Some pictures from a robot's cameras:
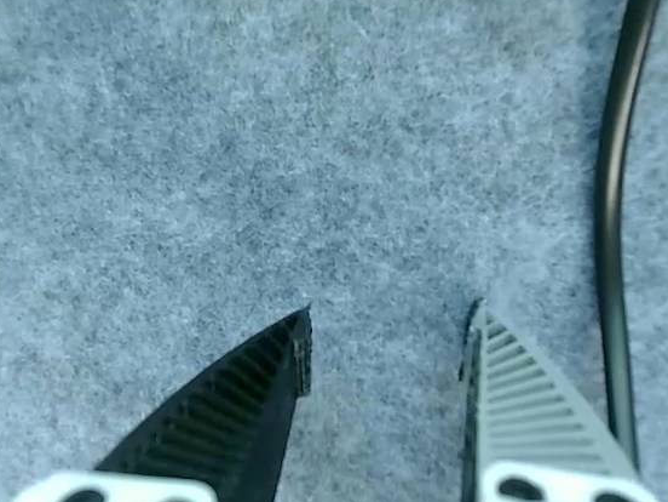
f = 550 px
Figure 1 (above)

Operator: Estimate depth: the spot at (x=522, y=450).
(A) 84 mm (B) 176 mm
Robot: (A) 84 mm
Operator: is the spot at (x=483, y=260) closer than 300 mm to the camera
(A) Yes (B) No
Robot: (A) Yes
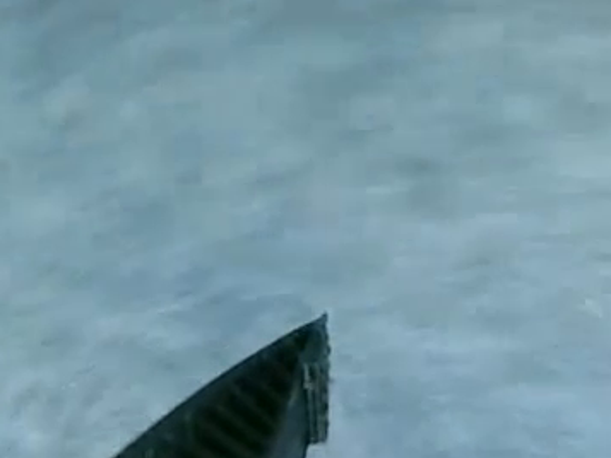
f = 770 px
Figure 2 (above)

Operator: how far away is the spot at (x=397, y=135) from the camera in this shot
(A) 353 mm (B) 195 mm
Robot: (B) 195 mm
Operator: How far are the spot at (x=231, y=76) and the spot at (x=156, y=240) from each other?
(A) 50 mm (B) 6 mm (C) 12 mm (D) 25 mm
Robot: (A) 50 mm
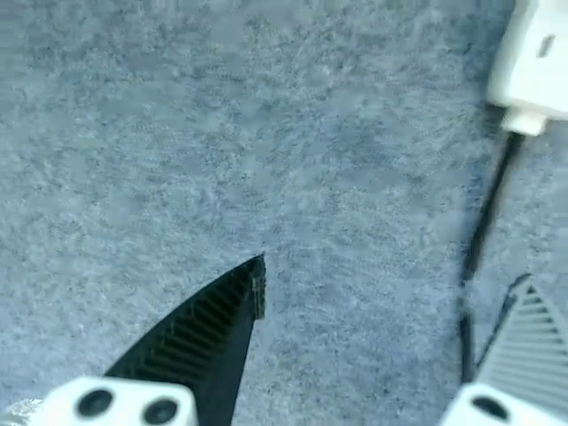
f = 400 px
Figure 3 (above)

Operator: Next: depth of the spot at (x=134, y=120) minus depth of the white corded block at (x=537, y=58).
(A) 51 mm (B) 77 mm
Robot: (A) 51 mm
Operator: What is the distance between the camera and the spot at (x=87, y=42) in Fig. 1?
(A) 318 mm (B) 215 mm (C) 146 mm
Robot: (C) 146 mm
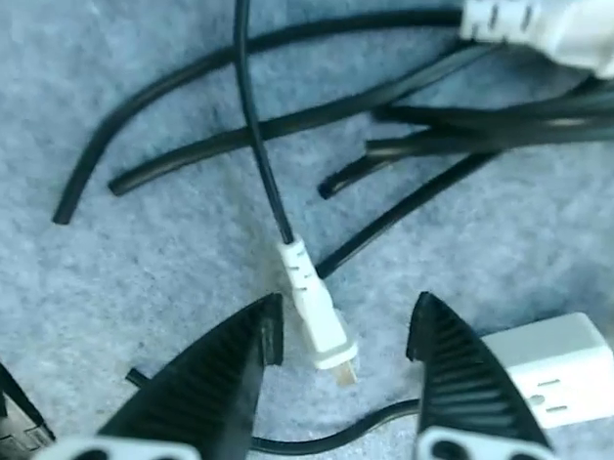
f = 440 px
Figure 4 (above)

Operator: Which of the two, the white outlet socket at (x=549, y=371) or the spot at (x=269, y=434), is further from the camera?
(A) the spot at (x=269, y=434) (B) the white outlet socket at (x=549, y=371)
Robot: (A) the spot at (x=269, y=434)
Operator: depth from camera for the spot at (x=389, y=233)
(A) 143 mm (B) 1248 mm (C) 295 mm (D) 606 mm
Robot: (A) 143 mm
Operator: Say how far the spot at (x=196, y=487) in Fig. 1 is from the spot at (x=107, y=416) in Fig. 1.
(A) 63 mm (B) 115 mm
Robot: (B) 115 mm
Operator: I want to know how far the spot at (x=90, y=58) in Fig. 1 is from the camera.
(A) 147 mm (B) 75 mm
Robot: (A) 147 mm
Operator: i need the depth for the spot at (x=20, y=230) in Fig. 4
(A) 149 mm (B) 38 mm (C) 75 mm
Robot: (A) 149 mm
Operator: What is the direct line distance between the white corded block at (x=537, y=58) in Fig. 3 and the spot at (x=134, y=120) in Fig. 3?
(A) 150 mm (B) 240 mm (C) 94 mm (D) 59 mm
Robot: (A) 150 mm
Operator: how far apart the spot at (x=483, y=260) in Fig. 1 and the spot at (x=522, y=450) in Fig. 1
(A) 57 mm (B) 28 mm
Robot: (A) 57 mm
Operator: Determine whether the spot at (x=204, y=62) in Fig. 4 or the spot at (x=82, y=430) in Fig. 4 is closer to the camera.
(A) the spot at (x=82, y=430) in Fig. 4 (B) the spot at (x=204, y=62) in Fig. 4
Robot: (B) the spot at (x=204, y=62) in Fig. 4
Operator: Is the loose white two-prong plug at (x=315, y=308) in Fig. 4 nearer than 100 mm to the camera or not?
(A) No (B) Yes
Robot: (A) No
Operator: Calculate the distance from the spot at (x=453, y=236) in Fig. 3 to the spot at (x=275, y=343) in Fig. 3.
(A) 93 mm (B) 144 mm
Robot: (A) 93 mm
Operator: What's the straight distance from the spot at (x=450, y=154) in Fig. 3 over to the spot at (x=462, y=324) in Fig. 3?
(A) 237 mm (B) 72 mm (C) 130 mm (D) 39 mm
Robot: (B) 72 mm
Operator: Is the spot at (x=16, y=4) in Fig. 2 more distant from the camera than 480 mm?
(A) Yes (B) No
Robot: (B) No
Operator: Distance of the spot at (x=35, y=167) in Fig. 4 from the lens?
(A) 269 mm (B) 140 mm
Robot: (B) 140 mm
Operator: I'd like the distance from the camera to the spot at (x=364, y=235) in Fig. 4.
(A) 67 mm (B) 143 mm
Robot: (B) 143 mm
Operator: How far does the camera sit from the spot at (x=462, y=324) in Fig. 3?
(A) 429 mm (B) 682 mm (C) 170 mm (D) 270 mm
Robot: (C) 170 mm
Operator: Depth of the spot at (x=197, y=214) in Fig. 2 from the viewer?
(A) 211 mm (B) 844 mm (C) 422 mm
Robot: (A) 211 mm
